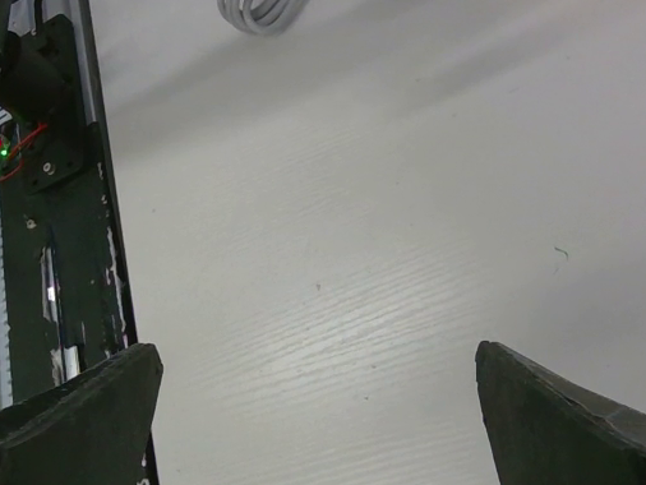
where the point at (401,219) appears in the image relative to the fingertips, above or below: above
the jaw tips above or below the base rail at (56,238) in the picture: below
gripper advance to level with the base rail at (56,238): 26.0 centimeters
